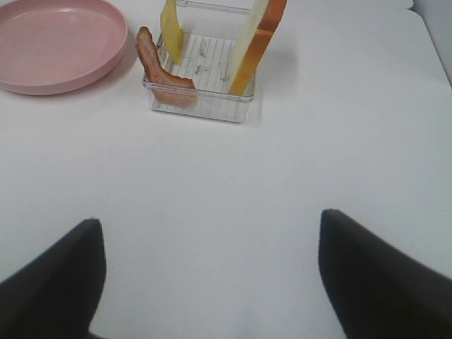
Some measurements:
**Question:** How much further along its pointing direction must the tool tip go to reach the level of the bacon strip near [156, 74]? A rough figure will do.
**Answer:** About 14 inches

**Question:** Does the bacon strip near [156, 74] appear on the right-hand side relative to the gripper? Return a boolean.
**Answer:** False

